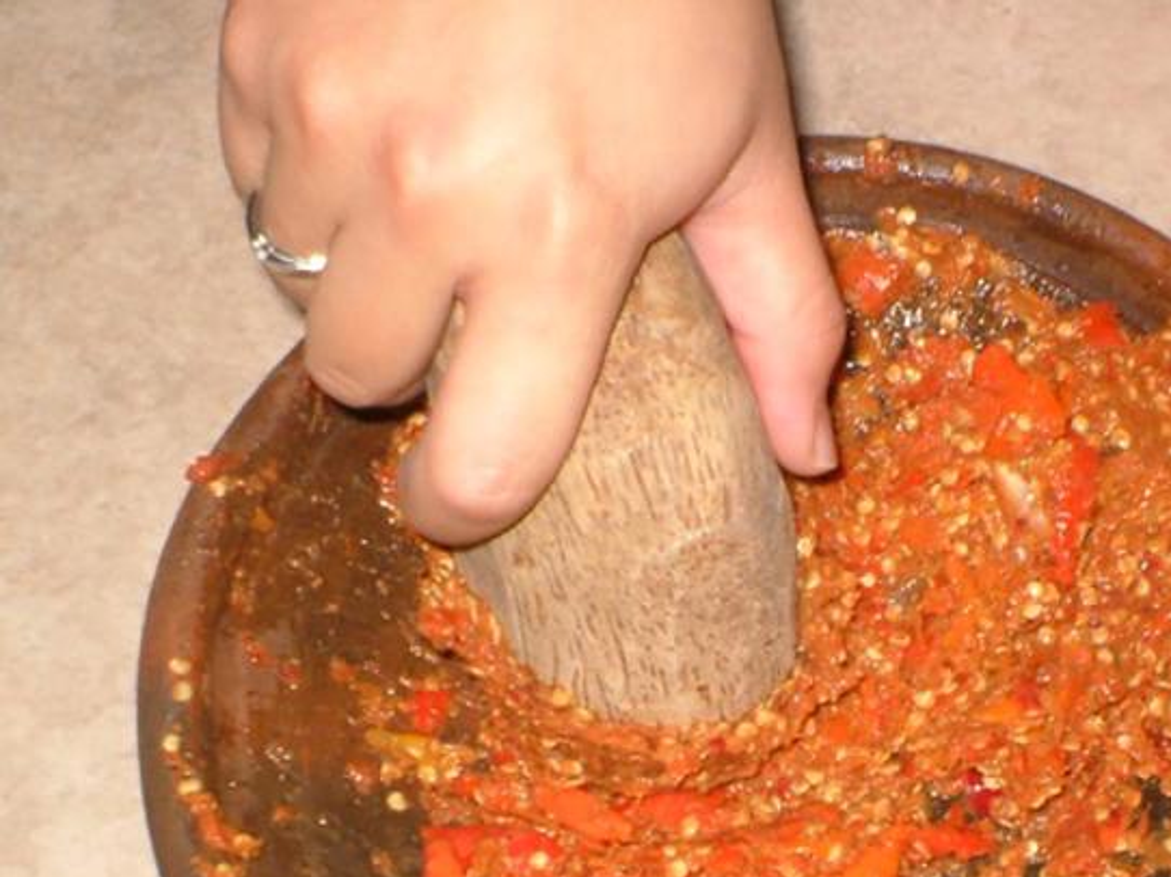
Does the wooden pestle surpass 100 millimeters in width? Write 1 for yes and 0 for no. 0
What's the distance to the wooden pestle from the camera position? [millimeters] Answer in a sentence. The z-distance from the camera to the wooden pestle is 552 millimeters.
